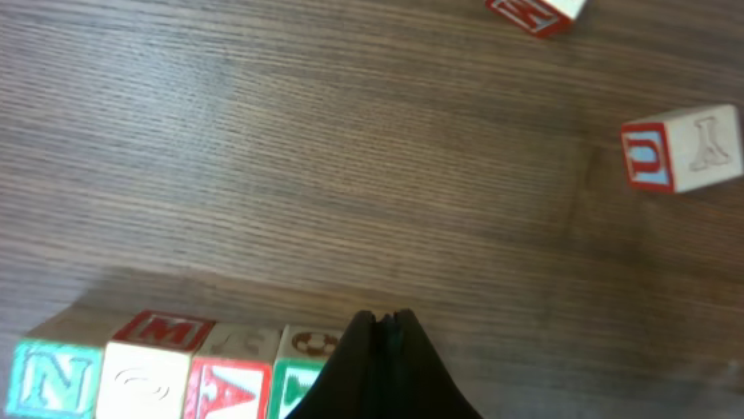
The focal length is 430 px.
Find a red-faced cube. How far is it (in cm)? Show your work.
Position in the image: (684, 156)
Edges: (677, 111), (689, 189)
Apparent size = sqrt((689 - 677)^2 + (189 - 111)^2) = 79 px
Physical size: about 3.1 cm
Distance = focal length * physical size / apparent size = 430 * 3.1 / 79 = 16.9 cm
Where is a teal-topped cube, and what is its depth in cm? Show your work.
Position in the image: (56, 371)
Edges: (13, 356), (100, 371)
Apparent size = sqrt((100 - 13)^2 + (371 - 356)^2) = 88 px
Physical size: about 3.0 cm
Distance = focal length * physical size / apparent size = 430 * 3.0 / 88 = 14.7 cm
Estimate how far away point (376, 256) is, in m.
0.19
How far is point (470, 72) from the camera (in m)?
0.19
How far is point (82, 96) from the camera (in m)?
0.17
